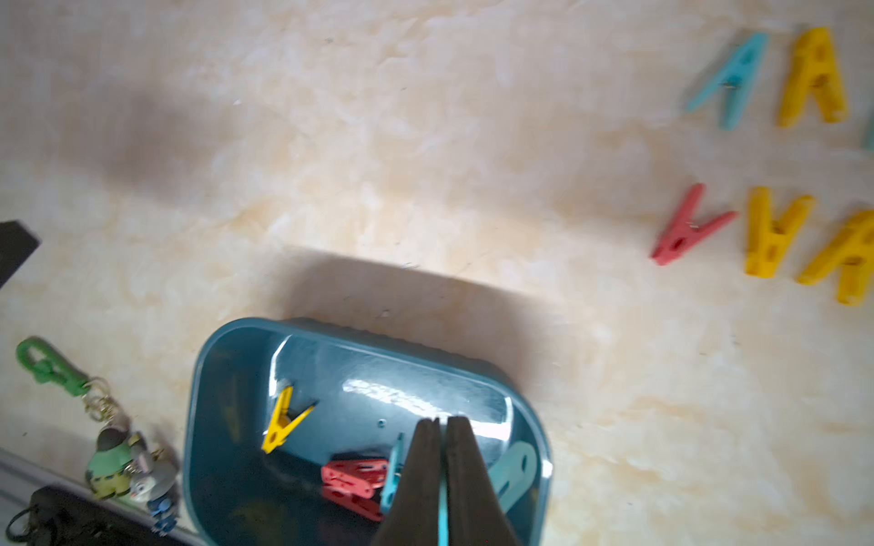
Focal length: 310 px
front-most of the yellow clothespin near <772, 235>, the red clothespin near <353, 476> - The yellow clothespin.
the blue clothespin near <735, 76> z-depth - 0.204 m.
